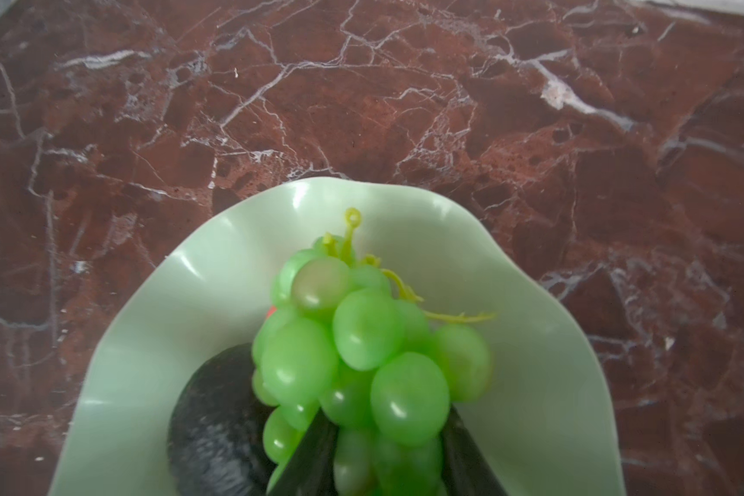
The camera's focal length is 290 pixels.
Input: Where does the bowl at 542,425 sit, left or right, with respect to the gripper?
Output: right
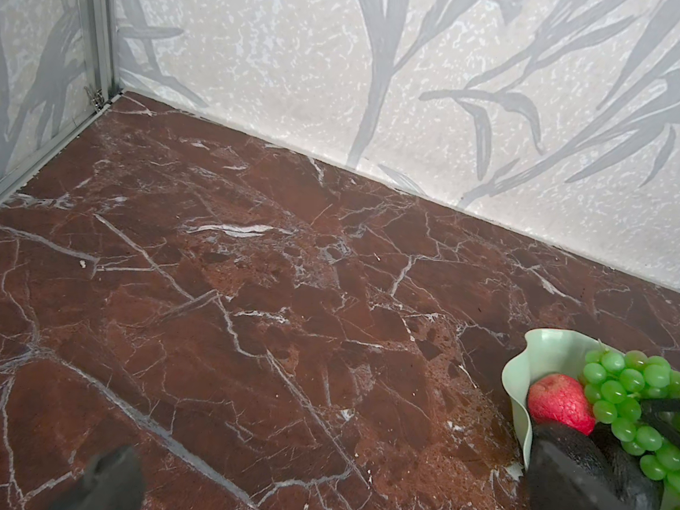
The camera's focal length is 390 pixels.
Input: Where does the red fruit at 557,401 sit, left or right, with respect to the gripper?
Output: right
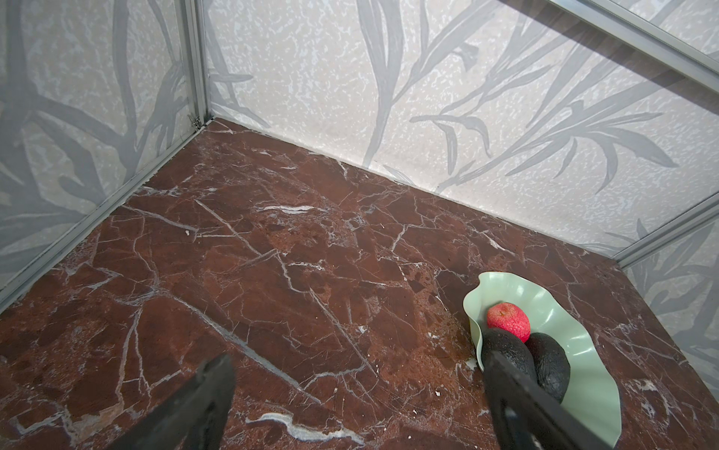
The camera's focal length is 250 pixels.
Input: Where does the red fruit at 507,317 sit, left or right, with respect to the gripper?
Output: right
